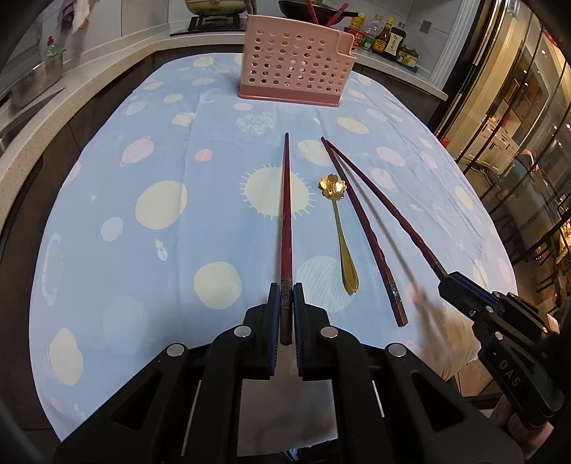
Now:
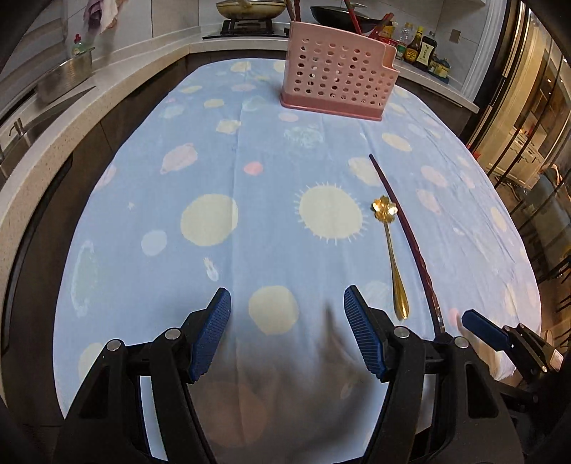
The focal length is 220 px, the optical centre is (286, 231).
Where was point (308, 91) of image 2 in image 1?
[263, 81]
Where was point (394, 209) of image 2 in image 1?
[343, 186]
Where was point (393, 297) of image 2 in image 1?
[341, 271]
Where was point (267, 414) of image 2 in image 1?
hidden
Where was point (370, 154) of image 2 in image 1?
[322, 137]
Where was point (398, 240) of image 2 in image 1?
[347, 216]
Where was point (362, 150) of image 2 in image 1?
[314, 133]
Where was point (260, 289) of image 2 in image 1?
[205, 265]
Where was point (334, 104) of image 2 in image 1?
[290, 92]
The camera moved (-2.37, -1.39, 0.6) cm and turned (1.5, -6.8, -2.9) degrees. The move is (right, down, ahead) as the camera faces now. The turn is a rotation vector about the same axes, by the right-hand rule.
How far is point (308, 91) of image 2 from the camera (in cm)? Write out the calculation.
Match in image 1: (263, 81)
Lens distortion: too large to triangulate
Depth ~ 29.0 cm
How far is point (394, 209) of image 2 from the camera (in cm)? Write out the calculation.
Match in image 1: (343, 186)
Lens distortion: too large to triangulate
Depth ~ 19.8 cm
